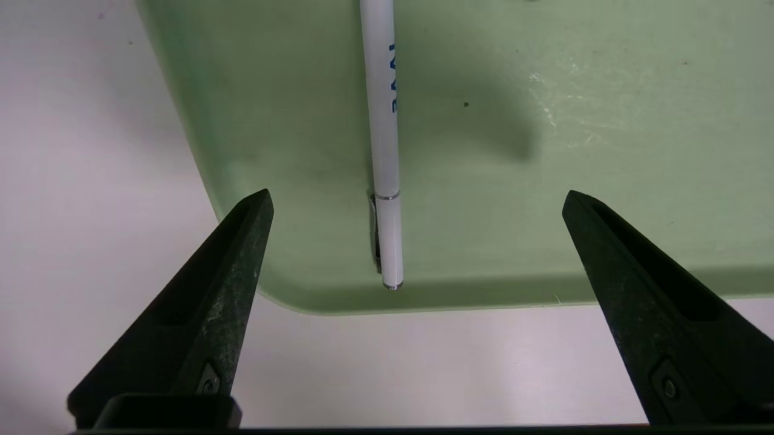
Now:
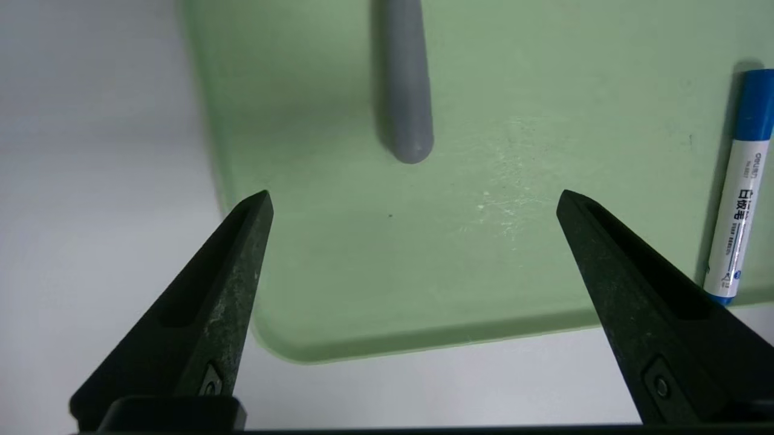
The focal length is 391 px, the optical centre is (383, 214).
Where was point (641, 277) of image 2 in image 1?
on the gripper
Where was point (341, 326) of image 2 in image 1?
[366, 276]
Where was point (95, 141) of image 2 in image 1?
out of view
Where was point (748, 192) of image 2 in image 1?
out of view
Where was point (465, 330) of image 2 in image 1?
[541, 290]
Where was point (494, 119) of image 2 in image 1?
out of view
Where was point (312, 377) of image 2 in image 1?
[325, 330]
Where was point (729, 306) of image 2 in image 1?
out of view
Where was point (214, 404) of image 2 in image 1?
on the gripper
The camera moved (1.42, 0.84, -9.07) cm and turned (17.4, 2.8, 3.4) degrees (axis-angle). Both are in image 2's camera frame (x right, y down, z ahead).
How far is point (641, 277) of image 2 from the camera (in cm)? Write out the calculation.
Match in image 1: it moves with the camera, so can't triangulate
Depth ≈ 8.6 cm
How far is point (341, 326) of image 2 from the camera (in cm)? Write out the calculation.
Match in image 1: (366, 276)
Lens distortion: small
Corrected for the turn = (366, 276) rotated by (-17.4, -2.8, -3.4) degrees = (352, 410)
Disparity in y = 410 - 326 = 84 px
Pixels from centre = 410 - 214 = 196 px
Depth = (focal length × move down - pixels from centre × move ahead) / disparity = (391 × 0.84 - 196 × (-9.07)) / 84 = (328.44 - (-1777.72)) / 84 = 2106.16 / 84 = 25.1 cm
